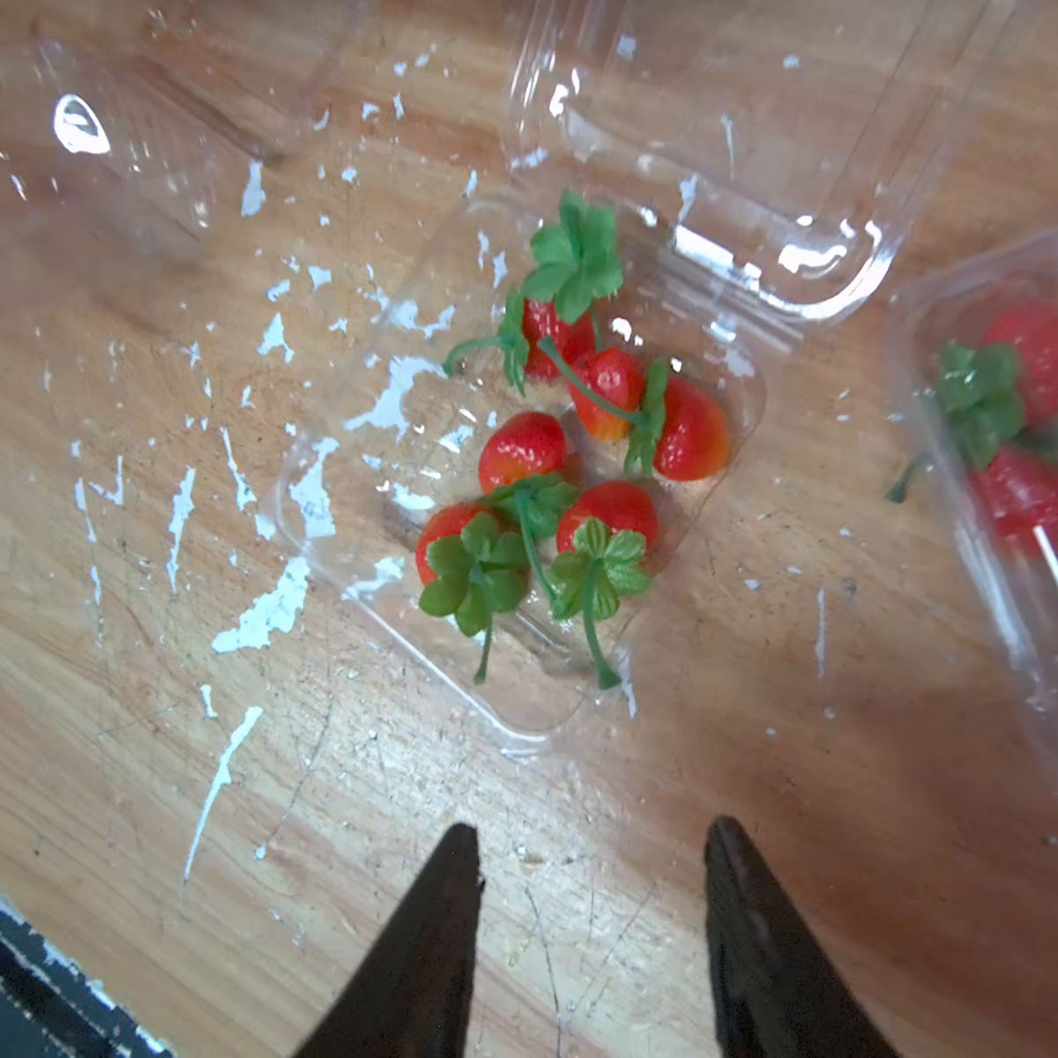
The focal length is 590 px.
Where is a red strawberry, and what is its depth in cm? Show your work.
Position in the image: (528, 443)
Edges: (479, 462), (564, 433)
Apparent size = sqrt((564 - 479)^2 + (462 - 433)^2) = 90 px
True size ≈ 2.4 cm
Depth = focal length * true size / apparent size = 590 * 2.4 / 90 = 15.7 cm
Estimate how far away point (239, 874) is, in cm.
17.3
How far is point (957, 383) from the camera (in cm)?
14.3
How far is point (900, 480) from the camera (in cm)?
15.5
